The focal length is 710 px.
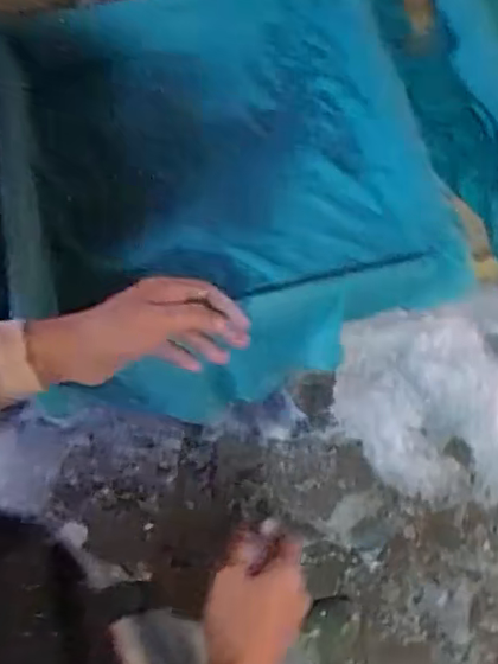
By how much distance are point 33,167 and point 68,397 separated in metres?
0.361

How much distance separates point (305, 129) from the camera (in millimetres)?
951

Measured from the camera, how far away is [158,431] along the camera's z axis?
5.057 ft

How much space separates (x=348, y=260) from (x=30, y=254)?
1.488 feet

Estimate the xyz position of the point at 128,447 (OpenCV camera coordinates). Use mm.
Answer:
(-254, 246, 1523)

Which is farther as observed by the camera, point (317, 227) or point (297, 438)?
point (297, 438)

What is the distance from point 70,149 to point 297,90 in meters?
0.334

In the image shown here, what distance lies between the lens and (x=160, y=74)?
0.992 meters

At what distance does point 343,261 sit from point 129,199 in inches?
13.54

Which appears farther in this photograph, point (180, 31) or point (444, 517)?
point (444, 517)

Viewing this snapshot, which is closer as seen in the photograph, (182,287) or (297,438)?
(182,287)

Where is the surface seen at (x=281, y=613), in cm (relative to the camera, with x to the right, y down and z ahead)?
(2.5, 21.2, 52.9)

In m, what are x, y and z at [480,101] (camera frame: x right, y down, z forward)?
(0.312, -0.311, 0.933)

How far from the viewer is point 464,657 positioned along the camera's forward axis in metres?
1.304

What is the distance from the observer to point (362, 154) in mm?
931

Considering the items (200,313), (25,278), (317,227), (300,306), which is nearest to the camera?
(200,313)

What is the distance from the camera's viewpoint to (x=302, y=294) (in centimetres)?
80.9

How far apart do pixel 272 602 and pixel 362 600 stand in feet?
3.043

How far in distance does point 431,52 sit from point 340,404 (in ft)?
2.487

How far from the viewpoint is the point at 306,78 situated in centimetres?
94.6

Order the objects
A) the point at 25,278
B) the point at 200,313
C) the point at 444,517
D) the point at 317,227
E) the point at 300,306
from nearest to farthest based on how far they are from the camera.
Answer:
the point at 200,313
the point at 300,306
the point at 317,227
the point at 25,278
the point at 444,517

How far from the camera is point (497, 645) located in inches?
51.86

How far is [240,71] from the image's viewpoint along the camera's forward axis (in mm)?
965
